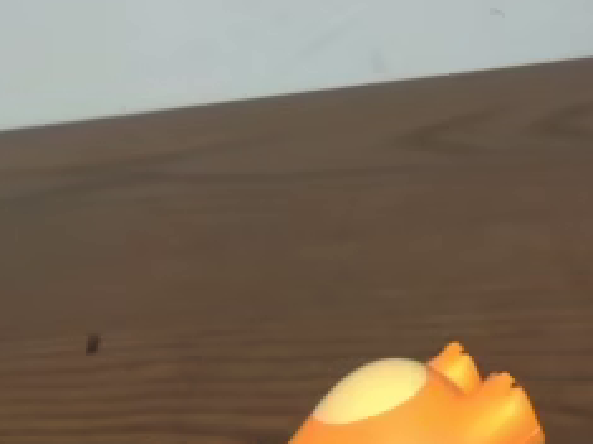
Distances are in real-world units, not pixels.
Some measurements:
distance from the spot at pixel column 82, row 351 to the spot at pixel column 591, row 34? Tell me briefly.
About 39.4 centimetres.

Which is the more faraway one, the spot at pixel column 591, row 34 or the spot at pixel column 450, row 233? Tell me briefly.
Farther: the spot at pixel column 591, row 34

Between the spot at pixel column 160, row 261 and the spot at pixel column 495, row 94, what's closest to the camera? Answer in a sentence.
The spot at pixel column 160, row 261 is closer to the camera.

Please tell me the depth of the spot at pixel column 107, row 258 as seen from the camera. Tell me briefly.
I'd estimate 47.5 centimetres.

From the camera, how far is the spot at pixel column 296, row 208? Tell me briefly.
48.0 centimetres.

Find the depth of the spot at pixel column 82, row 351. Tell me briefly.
About 40.7 centimetres from the camera.

